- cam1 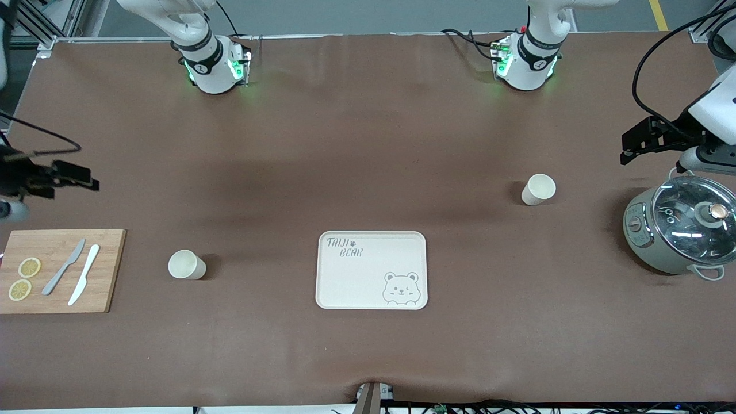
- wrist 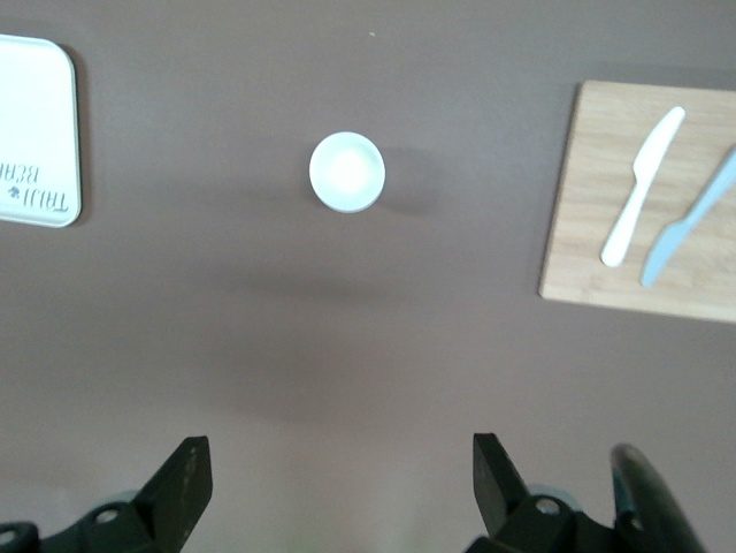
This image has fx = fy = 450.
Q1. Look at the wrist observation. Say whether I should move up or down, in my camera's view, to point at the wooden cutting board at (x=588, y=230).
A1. Up.

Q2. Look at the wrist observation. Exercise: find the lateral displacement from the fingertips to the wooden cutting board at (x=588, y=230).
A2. Right: 10.2 in.

